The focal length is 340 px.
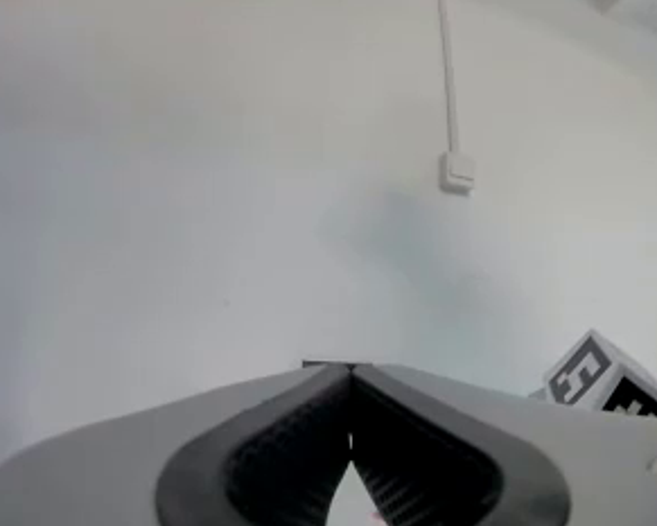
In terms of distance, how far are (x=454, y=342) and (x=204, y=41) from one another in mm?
1075

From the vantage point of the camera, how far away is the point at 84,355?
693mm

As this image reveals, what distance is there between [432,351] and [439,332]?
48 millimetres

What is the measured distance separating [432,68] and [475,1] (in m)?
0.485

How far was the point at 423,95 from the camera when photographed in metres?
0.909

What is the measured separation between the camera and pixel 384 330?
0.810 m

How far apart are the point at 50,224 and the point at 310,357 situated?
27.59 inches

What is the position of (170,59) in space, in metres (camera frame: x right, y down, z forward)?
(-0.452, -0.549, 0.794)

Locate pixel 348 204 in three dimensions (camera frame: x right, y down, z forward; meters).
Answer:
(0.050, -0.145, 0.832)

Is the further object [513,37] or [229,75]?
[513,37]

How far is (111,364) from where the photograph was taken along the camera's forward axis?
2.302 ft

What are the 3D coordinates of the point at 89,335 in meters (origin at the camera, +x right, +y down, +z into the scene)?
(-0.540, 0.180, 0.699)

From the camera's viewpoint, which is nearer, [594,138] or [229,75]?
[229,75]

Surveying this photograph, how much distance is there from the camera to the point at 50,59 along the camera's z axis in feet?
2.409

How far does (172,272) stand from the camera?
74.6 centimetres

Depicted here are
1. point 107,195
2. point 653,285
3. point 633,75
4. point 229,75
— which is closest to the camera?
point 107,195

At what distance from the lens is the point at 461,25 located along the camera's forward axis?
0.979 metres

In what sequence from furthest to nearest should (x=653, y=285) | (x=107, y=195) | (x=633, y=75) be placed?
(x=633, y=75)
(x=653, y=285)
(x=107, y=195)

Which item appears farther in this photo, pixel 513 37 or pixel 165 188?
pixel 513 37

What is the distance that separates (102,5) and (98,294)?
891 mm

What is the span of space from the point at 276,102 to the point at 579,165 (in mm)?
1053

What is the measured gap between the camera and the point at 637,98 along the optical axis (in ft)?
3.744

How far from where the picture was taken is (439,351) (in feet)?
2.709
